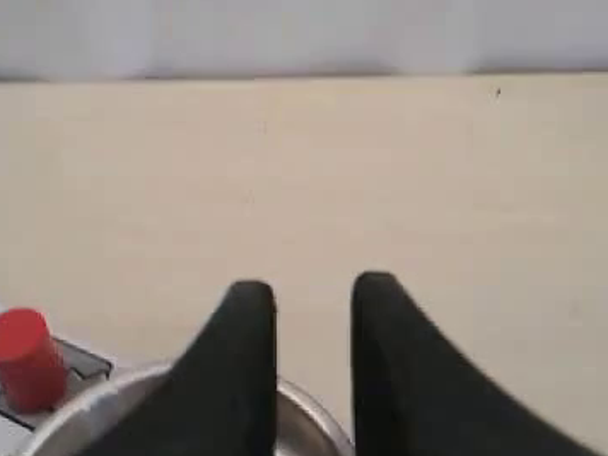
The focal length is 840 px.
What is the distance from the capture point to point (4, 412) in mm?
479

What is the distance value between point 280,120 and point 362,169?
0.082 m

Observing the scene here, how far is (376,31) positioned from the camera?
2.123 ft

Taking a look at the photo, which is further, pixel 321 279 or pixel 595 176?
pixel 595 176

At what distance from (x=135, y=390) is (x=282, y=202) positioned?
0.185m

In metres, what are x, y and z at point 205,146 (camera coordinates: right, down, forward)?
(-0.073, -0.061, 0.622)

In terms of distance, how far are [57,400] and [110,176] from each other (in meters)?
0.179

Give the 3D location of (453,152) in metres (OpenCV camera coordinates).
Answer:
(0.108, -0.055, 0.610)

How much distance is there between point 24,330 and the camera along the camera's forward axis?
448 mm

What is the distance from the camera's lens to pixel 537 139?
618 mm

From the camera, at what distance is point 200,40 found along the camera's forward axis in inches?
25.72

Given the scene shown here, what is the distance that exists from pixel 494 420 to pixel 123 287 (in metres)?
0.475

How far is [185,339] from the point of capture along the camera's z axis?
0.508 metres

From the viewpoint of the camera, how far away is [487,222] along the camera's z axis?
0.565 meters

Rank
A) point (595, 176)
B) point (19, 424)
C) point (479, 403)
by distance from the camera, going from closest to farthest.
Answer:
point (479, 403), point (19, 424), point (595, 176)

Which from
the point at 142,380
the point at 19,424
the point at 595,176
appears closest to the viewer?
the point at 142,380

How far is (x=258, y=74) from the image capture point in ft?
2.230

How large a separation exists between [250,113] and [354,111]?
81 mm

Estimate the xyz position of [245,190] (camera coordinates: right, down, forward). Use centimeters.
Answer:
(-4.1, -2.6, 59.0)

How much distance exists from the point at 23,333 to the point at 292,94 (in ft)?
0.984

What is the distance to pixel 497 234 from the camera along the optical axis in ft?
1.830

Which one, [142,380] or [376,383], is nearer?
[376,383]

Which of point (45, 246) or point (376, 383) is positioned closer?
point (376, 383)
